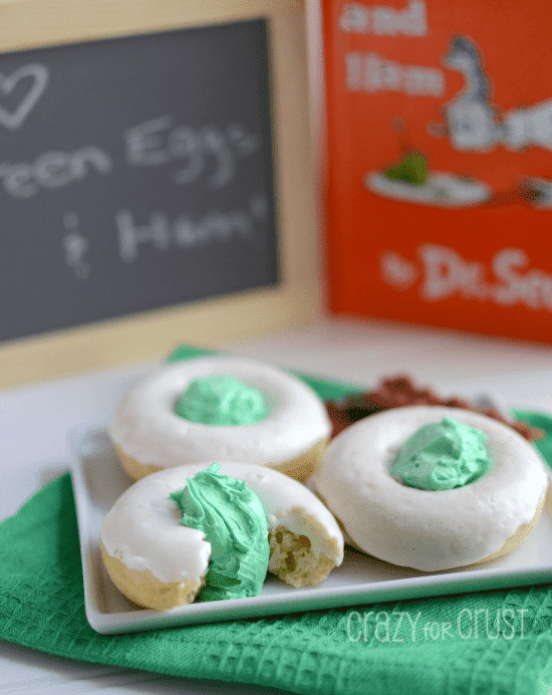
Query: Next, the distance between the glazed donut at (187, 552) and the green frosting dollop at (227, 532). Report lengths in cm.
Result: 1.6 cm
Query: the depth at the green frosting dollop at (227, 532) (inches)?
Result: 18.4 in
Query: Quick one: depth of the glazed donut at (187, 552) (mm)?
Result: 458 mm
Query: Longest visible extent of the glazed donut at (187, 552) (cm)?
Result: 7.8 cm
